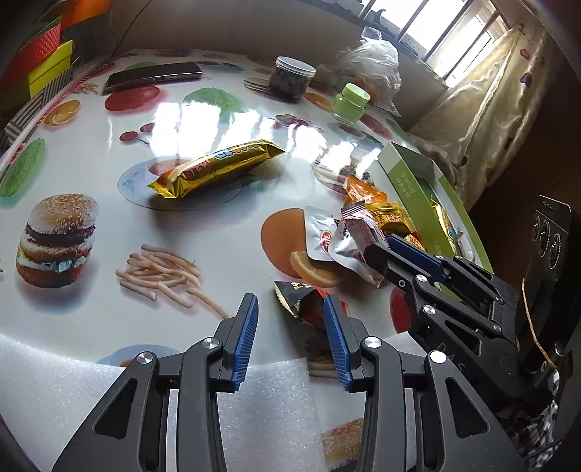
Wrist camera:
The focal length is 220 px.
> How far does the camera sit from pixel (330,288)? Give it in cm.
17.2 cm
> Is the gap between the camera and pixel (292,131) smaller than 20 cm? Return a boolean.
False
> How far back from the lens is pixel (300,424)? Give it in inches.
4.3 in
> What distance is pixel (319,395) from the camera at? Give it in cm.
12.8 cm
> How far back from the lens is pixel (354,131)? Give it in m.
0.336 m
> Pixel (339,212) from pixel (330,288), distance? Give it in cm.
8.2 cm
